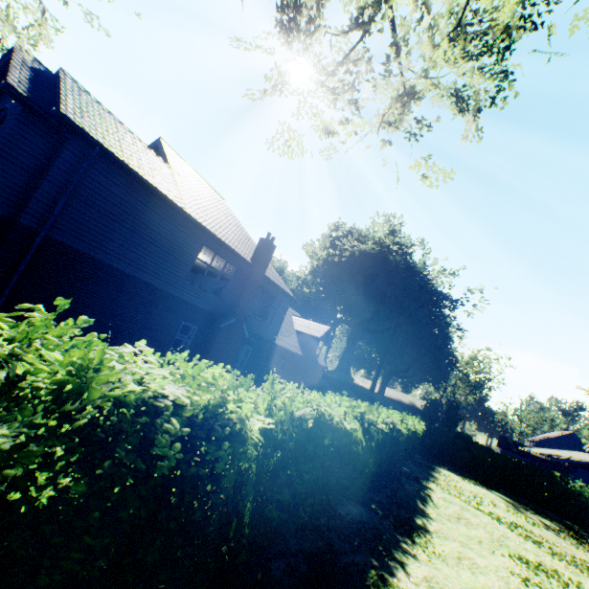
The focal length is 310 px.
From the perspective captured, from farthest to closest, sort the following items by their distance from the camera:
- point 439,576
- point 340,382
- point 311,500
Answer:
1. point 340,382
2. point 439,576
3. point 311,500

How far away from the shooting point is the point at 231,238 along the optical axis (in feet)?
55.8

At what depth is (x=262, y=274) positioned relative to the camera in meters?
18.1

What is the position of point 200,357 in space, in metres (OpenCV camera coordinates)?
(-4.90, 3.34, 16.15)

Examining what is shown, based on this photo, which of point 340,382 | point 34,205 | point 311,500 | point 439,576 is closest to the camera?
point 311,500

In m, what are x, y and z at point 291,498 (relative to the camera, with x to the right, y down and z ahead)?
(-0.04, 3.51, 5.23)

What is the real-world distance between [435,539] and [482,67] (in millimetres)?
12975

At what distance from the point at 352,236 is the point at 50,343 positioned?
55466mm

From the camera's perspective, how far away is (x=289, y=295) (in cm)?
2126

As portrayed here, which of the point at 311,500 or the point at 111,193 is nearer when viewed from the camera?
the point at 311,500

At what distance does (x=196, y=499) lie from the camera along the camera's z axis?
3.47 m

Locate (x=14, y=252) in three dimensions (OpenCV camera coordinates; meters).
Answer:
(-8.29, -1.24, 9.26)

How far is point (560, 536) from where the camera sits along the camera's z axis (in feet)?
48.2

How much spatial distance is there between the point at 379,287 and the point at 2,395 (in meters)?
48.7

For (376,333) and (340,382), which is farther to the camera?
(376,333)

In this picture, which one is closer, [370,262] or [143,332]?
[143,332]

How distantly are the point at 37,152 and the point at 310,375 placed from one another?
23686mm

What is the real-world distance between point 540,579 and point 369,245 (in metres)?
41.1

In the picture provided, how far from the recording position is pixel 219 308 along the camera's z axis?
1665cm

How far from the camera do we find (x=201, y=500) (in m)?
3.81

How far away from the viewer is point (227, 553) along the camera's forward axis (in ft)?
14.6

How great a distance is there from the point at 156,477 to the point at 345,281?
179 ft

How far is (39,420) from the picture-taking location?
345cm
